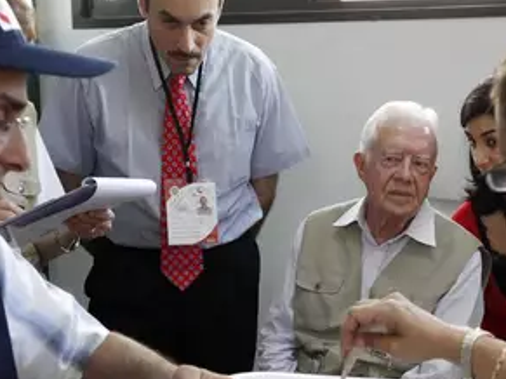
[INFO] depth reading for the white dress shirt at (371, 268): 3.13 metres
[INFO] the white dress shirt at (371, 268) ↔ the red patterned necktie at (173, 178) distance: 0.50 metres
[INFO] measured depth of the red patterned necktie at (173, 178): 3.35 metres
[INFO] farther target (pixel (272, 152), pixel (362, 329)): Pixel (272, 152)
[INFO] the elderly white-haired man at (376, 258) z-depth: 3.14 metres
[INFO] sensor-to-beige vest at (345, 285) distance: 3.13 metres
